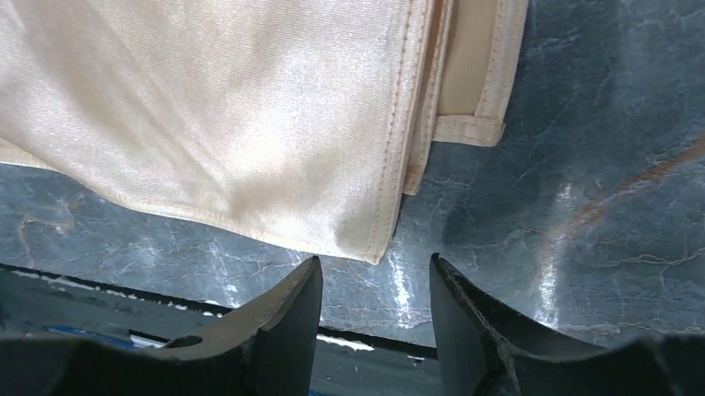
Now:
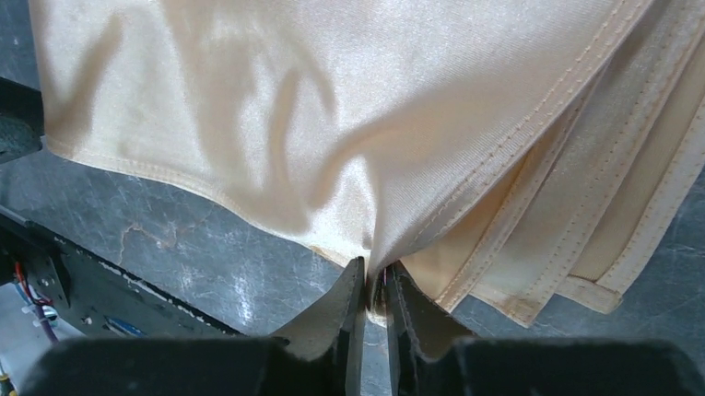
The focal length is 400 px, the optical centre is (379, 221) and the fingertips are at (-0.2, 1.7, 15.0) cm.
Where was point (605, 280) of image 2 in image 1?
[482, 107]
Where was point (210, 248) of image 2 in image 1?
[108, 215]
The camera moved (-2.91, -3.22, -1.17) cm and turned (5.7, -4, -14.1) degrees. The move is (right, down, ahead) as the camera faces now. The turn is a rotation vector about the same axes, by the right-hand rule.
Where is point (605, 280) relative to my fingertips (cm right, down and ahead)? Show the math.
Match in image 1: (482, 107)
Lens distortion: small
Corrected for the turn = (482, 107) rotated by (-5.7, 4, 14.1) degrees = (530, 178)
Parallax in y = 178 - 280 = -102 px
Pixels from centre = 178 - 221 = -43 px
Depth = (focal length * move down - pixels from centre * move ahead) / parallax = (400 * (-3.22) - (-43) * (-1.17)) / (-102) = (-1288 - 50.31) / (-102) = -1338.31 / (-102) = 13.1 cm
Right of the camera = (x - centre x) * depth / focal length = (605 - 379) * 13.1 / 400 = 7.4 cm
Down from the camera = (y - centre y) * depth / focal length = (280 - 221) * 13.1 / 400 = 1.9 cm
Offset = (right, down, depth) - fingertips = (7.4, 1.9, 13.1) - (-0.2, 1.7, 15.0) = (7.6, 0.2, -1.9) cm
Between the fingers? no
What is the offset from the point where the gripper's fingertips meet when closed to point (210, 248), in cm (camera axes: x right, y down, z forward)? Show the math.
Match in image 1: (108, 215)
Lens distortion: small
Corrected for the turn = (108, 215) rotated by (-5.7, 4, 14.1) degrees = (152, 194)
Parallax in x = 152 - 210 = -58 px
Pixels from centre = 152 - 379 = -227 px
Depth = (focal length * move right - pixels from centre * move ahead) / parallax = (400 * (-2.91) - (-227) * (-1.17)) / (-58) = (-1164 - 265.59) / (-58) = -1429.59 / (-58) = 24.6 cm
Right of the camera = (x - centre x) * depth / focal length = (210 - 379) * 24.6 / 400 = -10.4 cm
Down from the camera = (y - centre y) * depth / focal length = (248 - 221) * 24.6 / 400 = 1.7 cm
Offset = (right, down, depth) - fingertips = (-10.4, 1.7, 24.6) - (-0.2, 1.7, 15.0) = (-10.2, 0.0, 9.6) cm
Between the fingers? no
